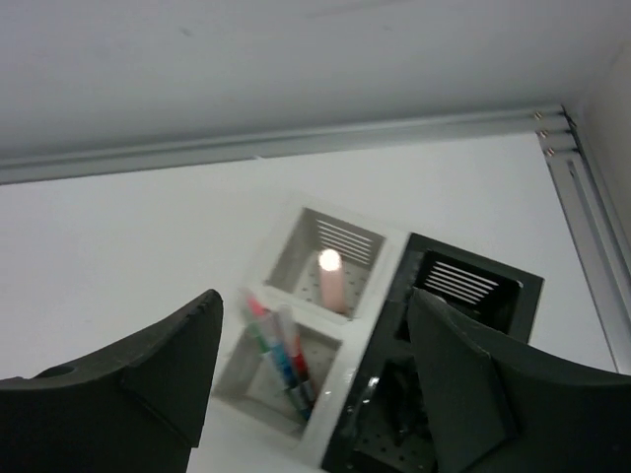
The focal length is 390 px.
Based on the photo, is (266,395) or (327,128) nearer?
(266,395)

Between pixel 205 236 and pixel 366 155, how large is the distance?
0.738ft

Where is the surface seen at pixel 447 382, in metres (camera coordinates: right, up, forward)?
(0.034, -0.038, 0.103)

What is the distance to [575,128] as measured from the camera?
51.5cm

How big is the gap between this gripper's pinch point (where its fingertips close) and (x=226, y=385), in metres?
0.19

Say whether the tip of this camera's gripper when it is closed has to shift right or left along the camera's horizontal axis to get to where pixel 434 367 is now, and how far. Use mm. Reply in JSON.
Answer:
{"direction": "right", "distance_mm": 36}

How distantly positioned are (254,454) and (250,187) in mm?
300

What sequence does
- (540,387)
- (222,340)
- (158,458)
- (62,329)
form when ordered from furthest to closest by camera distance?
(62,329)
(222,340)
(158,458)
(540,387)

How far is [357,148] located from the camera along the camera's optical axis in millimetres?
512

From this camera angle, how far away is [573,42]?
1.476 feet

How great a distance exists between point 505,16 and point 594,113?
7.96 inches

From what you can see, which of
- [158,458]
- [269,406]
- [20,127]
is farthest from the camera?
[20,127]

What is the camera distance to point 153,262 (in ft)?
1.52

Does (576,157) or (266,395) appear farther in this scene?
(576,157)

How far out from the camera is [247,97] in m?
0.50

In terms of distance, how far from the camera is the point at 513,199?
458 millimetres

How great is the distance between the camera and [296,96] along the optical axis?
503mm

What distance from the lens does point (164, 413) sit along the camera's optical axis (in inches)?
3.56

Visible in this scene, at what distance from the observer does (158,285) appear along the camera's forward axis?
0.45m

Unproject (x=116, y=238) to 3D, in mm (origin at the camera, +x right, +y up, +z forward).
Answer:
(-253, 0, 479)

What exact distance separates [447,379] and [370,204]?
1.230 ft

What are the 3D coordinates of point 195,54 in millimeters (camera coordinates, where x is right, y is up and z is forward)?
(-143, 212, 442)

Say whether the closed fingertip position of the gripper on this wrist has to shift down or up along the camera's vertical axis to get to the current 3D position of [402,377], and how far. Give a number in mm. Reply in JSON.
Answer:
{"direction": "down", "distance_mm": 75}

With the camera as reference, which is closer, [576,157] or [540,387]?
[540,387]

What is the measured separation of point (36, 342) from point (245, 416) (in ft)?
1.04

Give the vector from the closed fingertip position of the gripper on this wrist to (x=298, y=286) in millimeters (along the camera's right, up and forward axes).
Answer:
(-21, -26, 261)

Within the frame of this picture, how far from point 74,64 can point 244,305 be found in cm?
37.3
